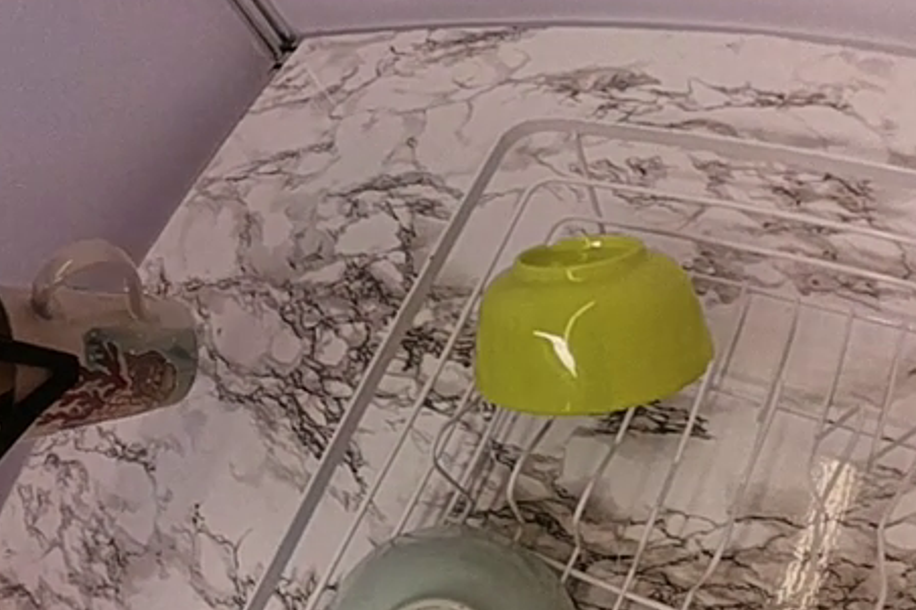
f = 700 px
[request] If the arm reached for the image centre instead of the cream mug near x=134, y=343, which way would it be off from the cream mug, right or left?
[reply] right
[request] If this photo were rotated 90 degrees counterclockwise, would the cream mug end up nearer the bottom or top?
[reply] bottom
